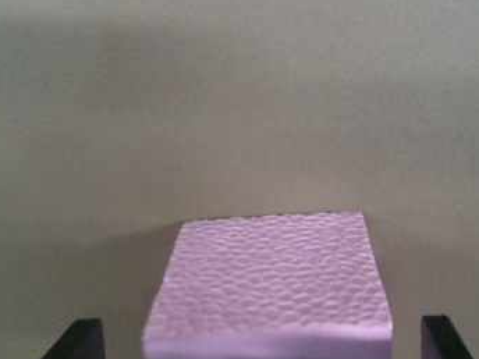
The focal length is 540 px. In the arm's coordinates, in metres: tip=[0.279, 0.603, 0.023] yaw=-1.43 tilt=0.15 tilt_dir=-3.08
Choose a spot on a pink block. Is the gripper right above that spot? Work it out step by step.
Pink block: pixel (266, 341)
Spot straight below the gripper: (264, 324)
Offset right in the image ≈ 0.004 m
Offset up in the image ≈ 0.021 m, ignoring height (the point only appears below the landing spot because of the viewpoint)
Image right, in the arm's axes = (cos(yaw), sin(yaw)) = (cos(-1.43), sin(-1.43)) = (0.140, -0.990)
Image up, in the arm's axes = (-sin(yaw), cos(yaw)) = (0.990, 0.140)
Move = offset right · image right + offset up · image up = 0.004 · (0.140, -0.990) + 0.021 · (0.990, 0.140) = (0.021, -0.001) m
Target = tip + move = (0.279, 0.603) + (0.021, -0.001) = (0.300, 0.602) m
Distance to move = √(0.021² + (-0.001)²) = 0.021 m
Lined up (within 0.02 m)? 0.021 ≥ 0.02, so no
